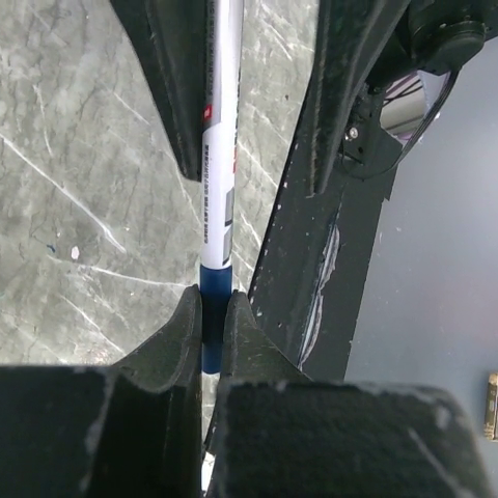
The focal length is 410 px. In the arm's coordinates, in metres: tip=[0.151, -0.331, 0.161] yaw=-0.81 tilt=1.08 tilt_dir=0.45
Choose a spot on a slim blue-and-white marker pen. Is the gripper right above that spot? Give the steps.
Slim blue-and-white marker pen: pixel (213, 291)
Spot straight below the gripper: (124, 298)
Error right in the image ~ -0.011 m, ignoring height (the point only appears right of the landing spot because of the viewpoint)
Error up in the image ~ 0.003 m
Image right, in the arm's axes = (cos(yaw), sin(yaw)) = (cos(-0.81), sin(-0.81)) = (0.689, -0.724)
Image up, in the arm's axes = (-sin(yaw), cos(yaw)) = (0.724, 0.689)
Move = error right * image right + error up * image up = -0.011 * (0.689, -0.724) + 0.003 * (0.724, 0.689) = (-0.005, 0.010) m
Goal = tip + move = (0.151, -0.331) + (-0.005, 0.010) = (0.146, -0.321) m
Length of the move = sqrt((-0.005)**2 + 0.010**2) = 0.011 m
Lined up (within 0.02 m)? 0.011 < 0.02, so yes
